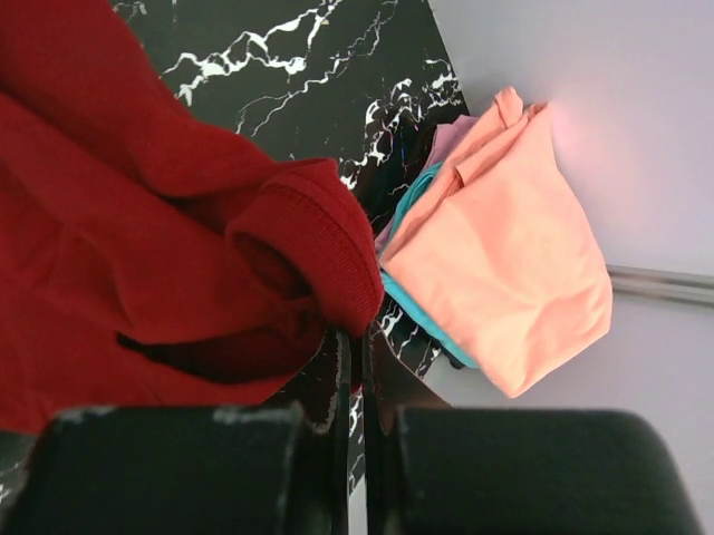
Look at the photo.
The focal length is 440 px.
From the camera's viewpoint, the farther of the spot at column 454, row 153 and the spot at column 683, row 331 is the spot at column 683, row 331.
The estimated distance from the spot at column 382, row 155 to the spot at column 692, row 453 is forty centimetres.
Relative to the camera, the spot at column 480, row 183 sits at a depth of thirty-nine centimetres.
The depth of the spot at column 5, row 132 is eighteen centimetres.
